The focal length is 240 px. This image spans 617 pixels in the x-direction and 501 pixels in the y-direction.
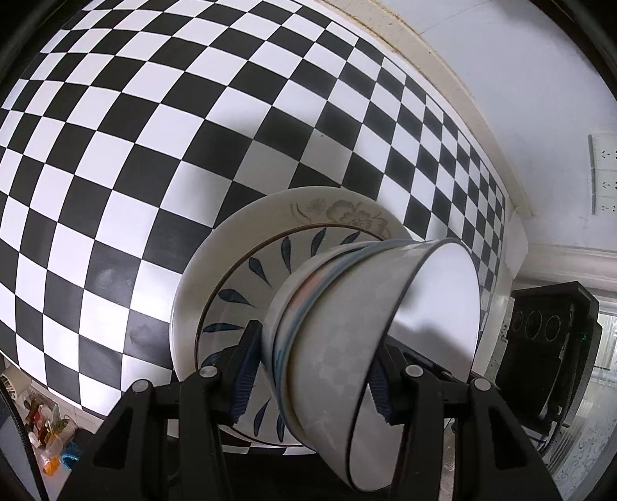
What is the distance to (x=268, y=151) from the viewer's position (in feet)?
0.569

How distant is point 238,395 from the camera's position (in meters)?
0.069

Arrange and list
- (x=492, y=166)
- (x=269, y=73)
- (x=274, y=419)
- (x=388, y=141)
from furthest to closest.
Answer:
1. (x=492, y=166)
2. (x=388, y=141)
3. (x=269, y=73)
4. (x=274, y=419)

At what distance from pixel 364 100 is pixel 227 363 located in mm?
257

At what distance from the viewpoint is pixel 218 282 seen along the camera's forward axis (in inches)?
4.71

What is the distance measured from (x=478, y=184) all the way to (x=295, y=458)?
0.483 meters

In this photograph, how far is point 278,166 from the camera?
7.00 inches

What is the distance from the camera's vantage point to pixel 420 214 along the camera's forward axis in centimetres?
25.0

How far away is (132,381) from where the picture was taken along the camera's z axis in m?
0.128

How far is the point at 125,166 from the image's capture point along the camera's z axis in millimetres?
127

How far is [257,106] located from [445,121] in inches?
11.18

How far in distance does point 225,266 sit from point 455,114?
412mm

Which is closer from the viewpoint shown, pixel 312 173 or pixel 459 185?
pixel 312 173

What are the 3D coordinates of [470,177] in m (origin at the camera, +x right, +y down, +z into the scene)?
(0.262, -0.122, 0.310)

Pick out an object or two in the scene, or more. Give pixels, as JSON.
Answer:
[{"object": "black-and-white checkered bench", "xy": [112, 153]}]

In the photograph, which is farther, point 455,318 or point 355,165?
point 355,165

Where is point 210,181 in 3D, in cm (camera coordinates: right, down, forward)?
(-7.0, -5.0, 15.6)

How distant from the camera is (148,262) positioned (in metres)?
0.139
